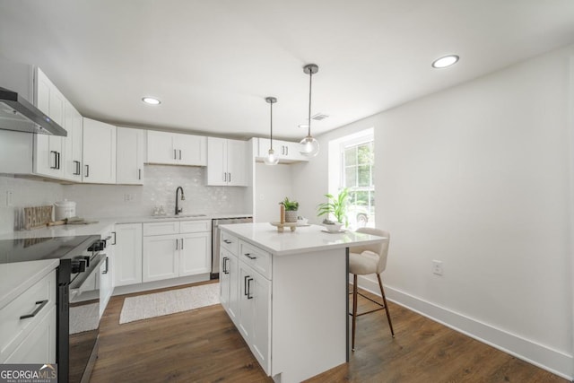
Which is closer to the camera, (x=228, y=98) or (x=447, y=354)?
(x=447, y=354)

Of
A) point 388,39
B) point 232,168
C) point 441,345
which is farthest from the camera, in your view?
point 232,168

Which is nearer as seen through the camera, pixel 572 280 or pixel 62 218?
pixel 572 280

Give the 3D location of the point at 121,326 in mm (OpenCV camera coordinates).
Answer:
(-1587, 1299, 2330)

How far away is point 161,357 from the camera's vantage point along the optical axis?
1.90 meters

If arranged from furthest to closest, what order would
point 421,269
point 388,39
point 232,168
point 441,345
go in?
point 232,168 → point 421,269 → point 441,345 → point 388,39

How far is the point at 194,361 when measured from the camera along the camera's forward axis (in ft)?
6.10

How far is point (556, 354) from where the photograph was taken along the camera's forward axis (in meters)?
1.73

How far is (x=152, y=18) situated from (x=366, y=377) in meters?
2.72

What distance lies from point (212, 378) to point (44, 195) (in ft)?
8.82

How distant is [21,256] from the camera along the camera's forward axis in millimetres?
1287

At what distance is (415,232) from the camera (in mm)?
2717

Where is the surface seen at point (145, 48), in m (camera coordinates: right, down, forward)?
(-1.03, -1.04, 1.77)

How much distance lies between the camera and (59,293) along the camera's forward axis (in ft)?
4.00

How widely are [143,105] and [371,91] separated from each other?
103 inches

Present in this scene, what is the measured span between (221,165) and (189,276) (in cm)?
179

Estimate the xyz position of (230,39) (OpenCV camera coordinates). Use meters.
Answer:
(-0.39, -1.05, 1.67)

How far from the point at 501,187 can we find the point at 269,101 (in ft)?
7.67

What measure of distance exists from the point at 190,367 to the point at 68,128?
2.56 meters

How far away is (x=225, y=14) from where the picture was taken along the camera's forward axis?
1.45 meters

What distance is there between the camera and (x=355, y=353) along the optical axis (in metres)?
1.94

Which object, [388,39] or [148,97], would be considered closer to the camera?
[388,39]

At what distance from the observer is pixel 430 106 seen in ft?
8.43
